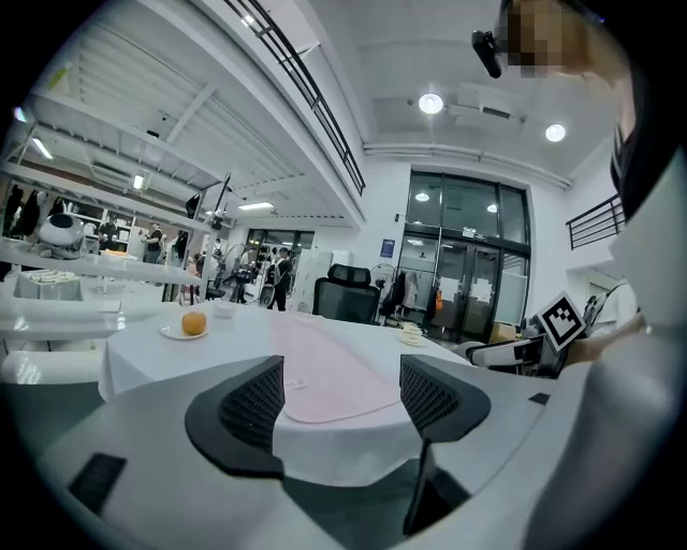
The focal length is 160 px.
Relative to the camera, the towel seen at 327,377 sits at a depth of 0.36 metres.
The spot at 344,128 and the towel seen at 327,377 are 4.26 metres apart.
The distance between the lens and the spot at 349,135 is 3.11 metres.
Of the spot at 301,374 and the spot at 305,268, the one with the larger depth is the spot at 305,268.
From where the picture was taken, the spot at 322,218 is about 4.53 metres away.
